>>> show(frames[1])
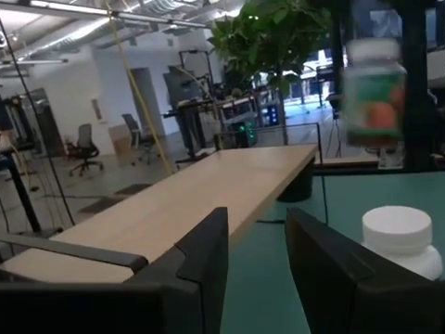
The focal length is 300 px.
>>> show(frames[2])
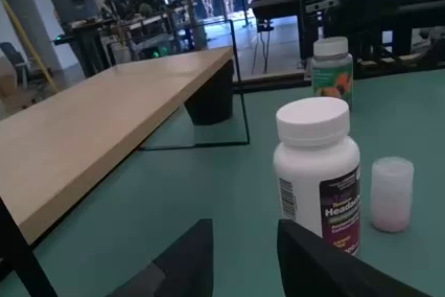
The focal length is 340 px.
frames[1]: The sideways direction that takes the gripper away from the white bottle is left.
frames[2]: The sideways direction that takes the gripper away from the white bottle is left.
